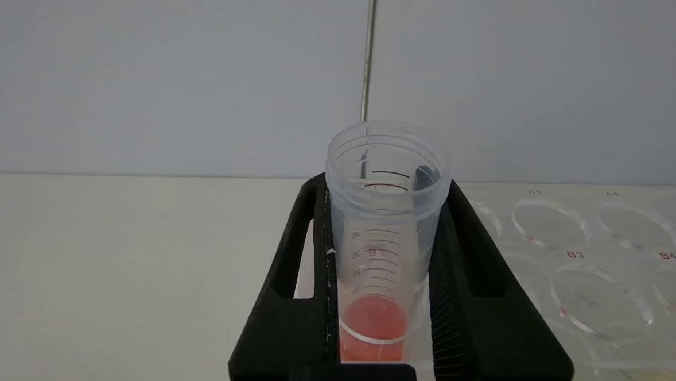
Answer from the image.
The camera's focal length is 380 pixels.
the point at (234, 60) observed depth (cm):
22.7
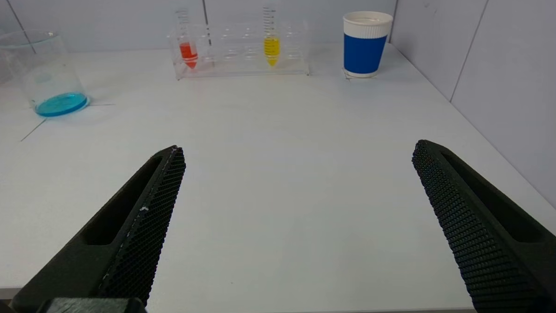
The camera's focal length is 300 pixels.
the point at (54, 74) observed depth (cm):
41.4
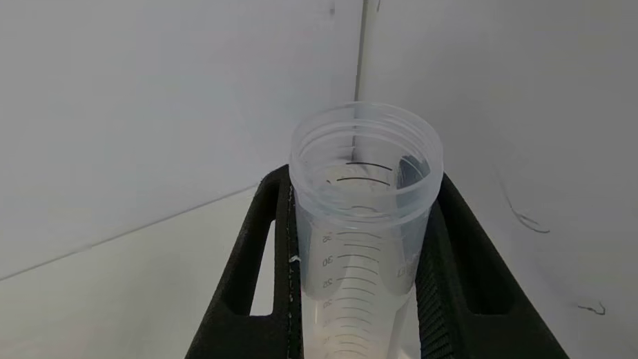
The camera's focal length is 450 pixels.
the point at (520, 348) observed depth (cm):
9.9
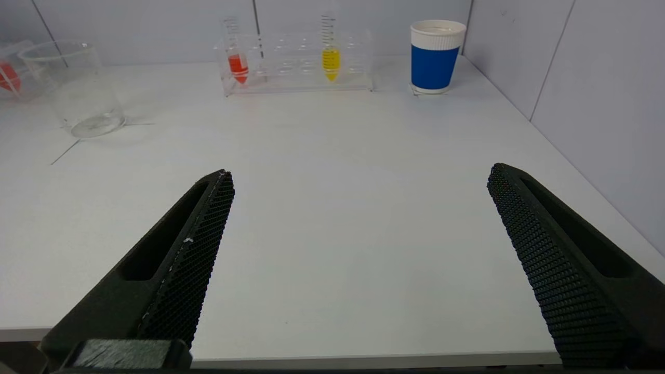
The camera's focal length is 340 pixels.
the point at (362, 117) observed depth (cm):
45.9
